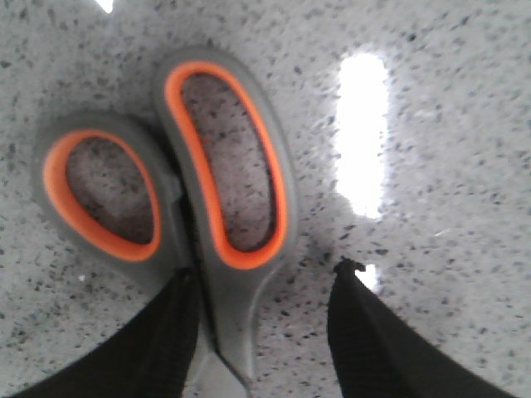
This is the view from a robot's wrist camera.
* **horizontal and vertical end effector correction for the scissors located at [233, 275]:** Left 9 mm; up 1 mm
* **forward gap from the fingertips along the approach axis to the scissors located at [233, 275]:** 10 mm
